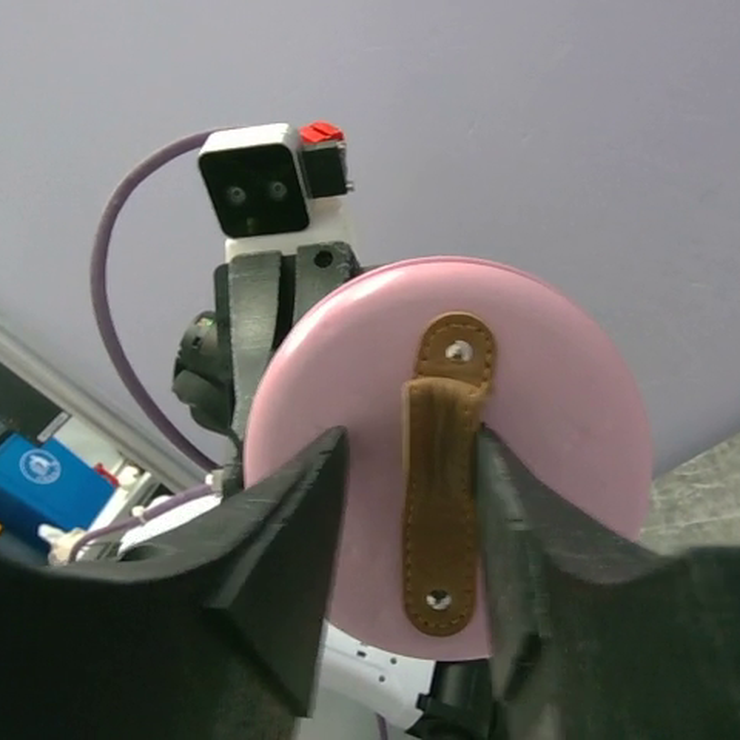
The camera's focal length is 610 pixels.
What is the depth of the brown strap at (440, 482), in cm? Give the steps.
True span ~ 7.8 cm
Edge pixels: (429, 634), (454, 314)
Span in the image = sqrt((454 - 429)**2 + (634 - 314)**2) = 321 px
Distance = focal length * true span / span in the image = 610 * 7.8 / 321 = 14.8 cm
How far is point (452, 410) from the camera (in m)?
0.14
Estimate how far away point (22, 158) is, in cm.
62.8
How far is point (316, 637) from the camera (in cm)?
11.3
